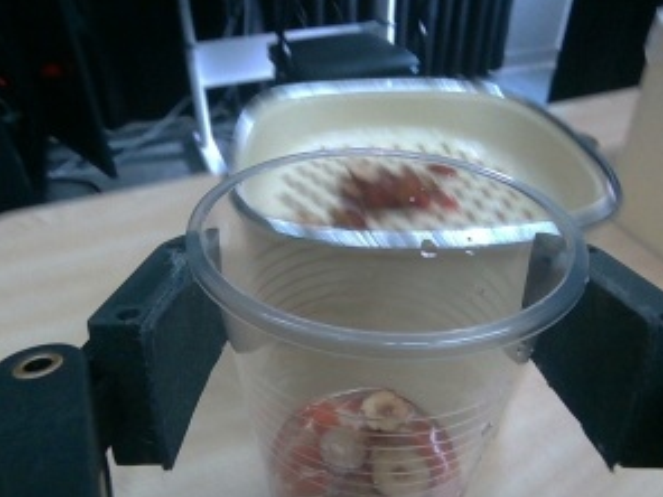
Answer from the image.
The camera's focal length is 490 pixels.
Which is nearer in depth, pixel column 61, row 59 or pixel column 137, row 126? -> pixel column 61, row 59
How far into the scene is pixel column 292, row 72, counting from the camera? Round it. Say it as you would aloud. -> one hundred thirty-two centimetres
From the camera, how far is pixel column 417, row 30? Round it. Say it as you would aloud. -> two hundred twenty-seven centimetres
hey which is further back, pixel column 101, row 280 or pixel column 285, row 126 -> pixel column 101, row 280
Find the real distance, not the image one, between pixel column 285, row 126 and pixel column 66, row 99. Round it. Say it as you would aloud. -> one hundred fifty-three centimetres
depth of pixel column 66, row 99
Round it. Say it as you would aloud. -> one hundred forty-nine centimetres
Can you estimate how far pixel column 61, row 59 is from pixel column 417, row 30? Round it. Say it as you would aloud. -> one hundred fifty-five centimetres
